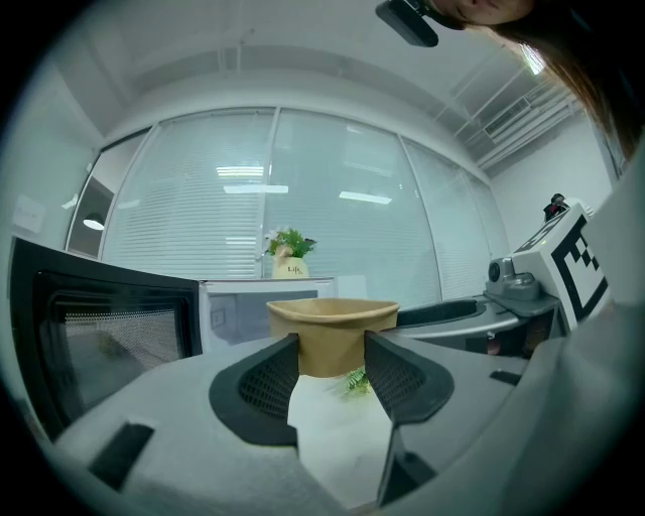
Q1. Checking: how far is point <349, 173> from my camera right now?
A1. I'd estimate 86.4 cm.

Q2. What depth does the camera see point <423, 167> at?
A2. I'd estimate 113.2 cm.

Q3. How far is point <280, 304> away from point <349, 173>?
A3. roughly 93.6 cm

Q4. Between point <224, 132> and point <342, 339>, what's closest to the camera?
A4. Point <342, 339>, I think.

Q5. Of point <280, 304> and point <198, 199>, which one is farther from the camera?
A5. Probably point <198, 199>.

